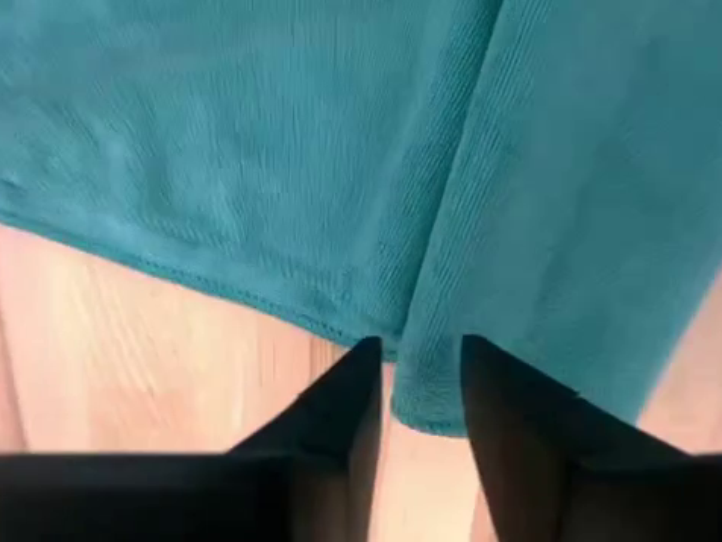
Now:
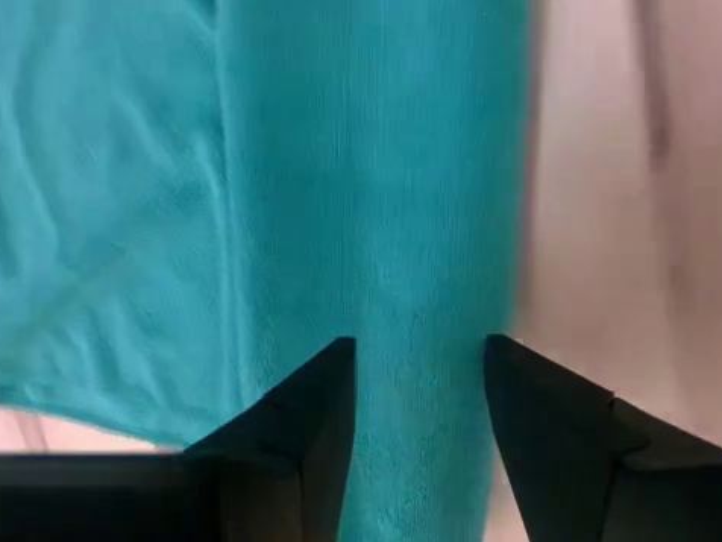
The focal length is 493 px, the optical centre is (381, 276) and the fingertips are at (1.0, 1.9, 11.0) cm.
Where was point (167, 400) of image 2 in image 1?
[244, 240]
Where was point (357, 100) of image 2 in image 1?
out of view
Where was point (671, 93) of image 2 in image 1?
out of view
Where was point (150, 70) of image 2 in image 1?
out of view
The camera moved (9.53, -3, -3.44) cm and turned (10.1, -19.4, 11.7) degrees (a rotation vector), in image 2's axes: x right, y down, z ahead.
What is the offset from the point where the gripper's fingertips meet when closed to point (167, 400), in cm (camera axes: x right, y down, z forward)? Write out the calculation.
Match in image 1: (244, 240)
Lens distortion: small
Without the rotation = (244, 240) rotated by (-10.1, 19.4, -11.7) degrees = (418, 338)
Disparity in x = 418 - 167 = 251 px
Pixels from centre = 418 - 381 = 37 px
Depth = (focal length · move right - pixels from centre · move ahead) / disparity = (493 · 9.53 - 37 · (-3.44)) / 251 = (4698.29 - (-127.28)) / 251 = 4825.57 / 251 = 19.2 cm
Right of the camera = (x - centre x) · depth / focal length = (167 - 381) · 19.2 / 493 = -8.3 cm
Down from the camera = (y - centre y) · depth / focal length = (400 - 276) · 19.2 / 493 = 4.8 cm
From the fingertips = (right, down, depth) - fingertips = (-8.3, 4.8, 19.2) - (1.0, 1.9, 11.0) = (-9.3, 2.9, 8.2) cm
Between the fingers? no
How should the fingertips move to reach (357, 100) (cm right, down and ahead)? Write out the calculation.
Match in image 1: out of view, so can't triangulate
Estimated depth ≈ 13.1 cm
Right of the camera = (x - centre x) · depth / focal length = (357 - 381) · 13.1 / 493 = -0.6 cm
Down from the camera = (y - centre y) · depth / focal length = (100 - 276) · 13.1 / 493 = -4.7 cm
From the fingertips = (right, down, depth) - fingertips = (-0.6, -4.7, 13.1) - (1.0, 1.9, 11.0) = (-1.6, -6.6, 2.1) cm
Between the fingers? no
